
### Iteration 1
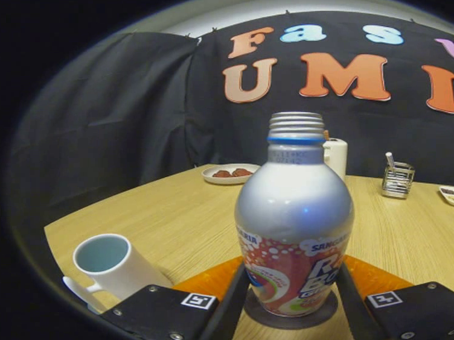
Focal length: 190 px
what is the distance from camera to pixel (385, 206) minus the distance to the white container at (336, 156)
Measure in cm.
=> -12.5 cm
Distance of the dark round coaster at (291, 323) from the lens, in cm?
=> 11.3 cm
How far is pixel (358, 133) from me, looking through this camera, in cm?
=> 60.4 cm

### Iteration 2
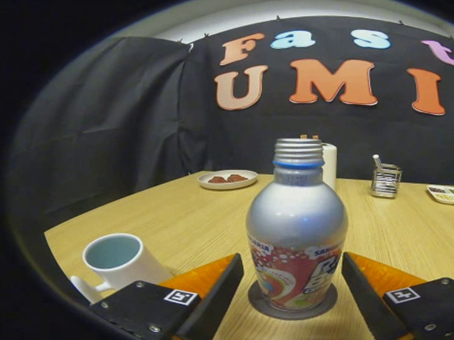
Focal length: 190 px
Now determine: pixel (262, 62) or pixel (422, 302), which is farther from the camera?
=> pixel (262, 62)
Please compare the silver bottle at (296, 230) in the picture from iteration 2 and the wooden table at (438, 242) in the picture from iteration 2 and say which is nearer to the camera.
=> the silver bottle
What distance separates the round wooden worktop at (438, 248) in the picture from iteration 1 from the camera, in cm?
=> 13.3 cm
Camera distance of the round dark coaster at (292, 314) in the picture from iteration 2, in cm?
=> 13.0 cm
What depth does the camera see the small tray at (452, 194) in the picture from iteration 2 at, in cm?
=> 25.5 cm
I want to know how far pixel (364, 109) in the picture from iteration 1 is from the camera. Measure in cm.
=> 56.8 cm
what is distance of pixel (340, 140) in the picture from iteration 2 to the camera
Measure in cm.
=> 67.7 cm
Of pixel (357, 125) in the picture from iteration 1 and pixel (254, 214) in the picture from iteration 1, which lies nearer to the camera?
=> pixel (254, 214) in the picture from iteration 1
